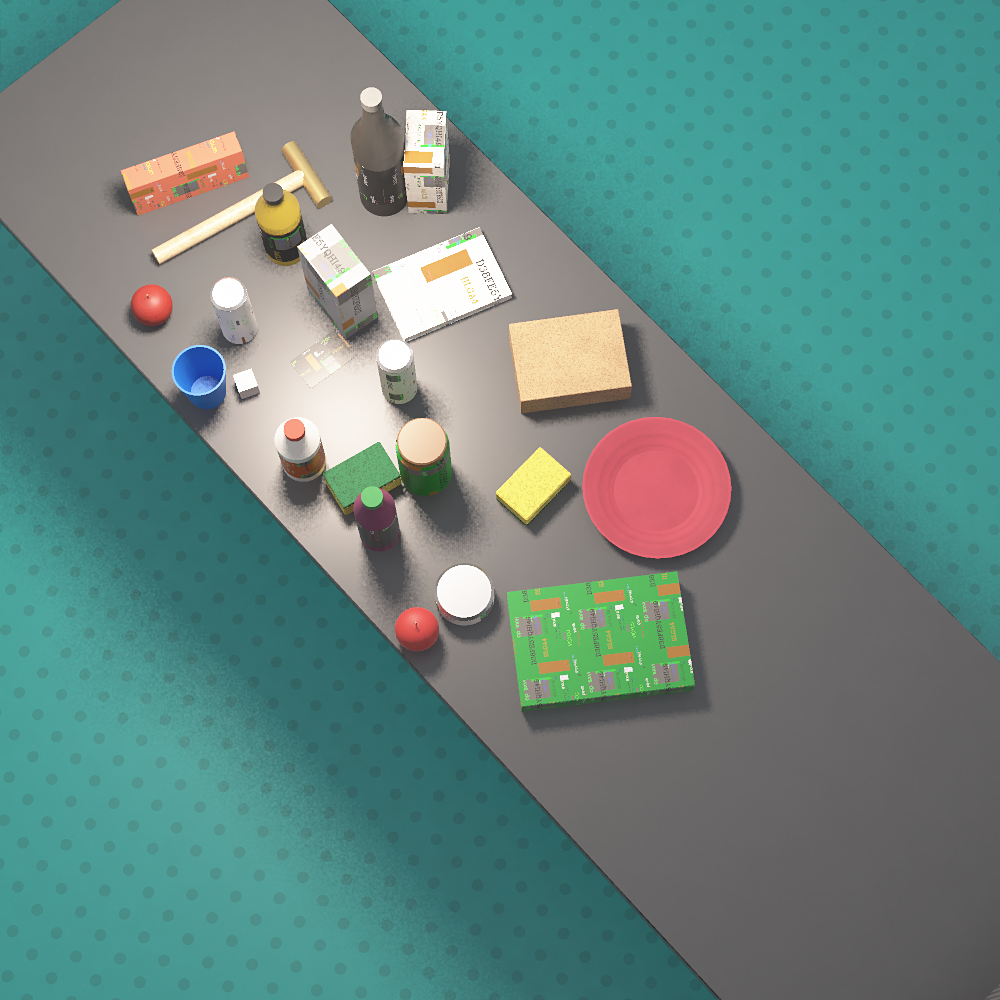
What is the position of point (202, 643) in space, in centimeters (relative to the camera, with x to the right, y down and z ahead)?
(-51.5, 24.8, 351.1)

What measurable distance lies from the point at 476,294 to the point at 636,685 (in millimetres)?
642

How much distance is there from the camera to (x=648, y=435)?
2969mm

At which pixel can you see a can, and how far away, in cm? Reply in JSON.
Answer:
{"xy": [397, 371], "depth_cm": 287.5}

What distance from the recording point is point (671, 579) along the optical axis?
2.881 metres

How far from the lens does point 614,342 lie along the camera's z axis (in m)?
2.971

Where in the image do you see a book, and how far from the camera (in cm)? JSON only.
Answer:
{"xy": [600, 641], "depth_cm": 285.5}

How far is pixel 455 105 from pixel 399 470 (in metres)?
1.140

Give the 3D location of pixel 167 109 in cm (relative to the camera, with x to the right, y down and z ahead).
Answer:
(-51.7, -60.7, 315.1)

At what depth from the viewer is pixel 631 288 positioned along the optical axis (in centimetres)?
370.7

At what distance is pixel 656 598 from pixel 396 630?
371mm

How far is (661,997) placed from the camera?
3324mm

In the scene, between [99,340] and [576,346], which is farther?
[99,340]

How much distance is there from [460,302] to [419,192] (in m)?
0.175

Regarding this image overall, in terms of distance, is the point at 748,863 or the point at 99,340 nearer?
the point at 748,863

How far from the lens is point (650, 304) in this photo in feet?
12.130

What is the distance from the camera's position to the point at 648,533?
9.613ft

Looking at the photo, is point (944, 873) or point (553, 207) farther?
point (553, 207)

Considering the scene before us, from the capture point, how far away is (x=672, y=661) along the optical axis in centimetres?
284.5
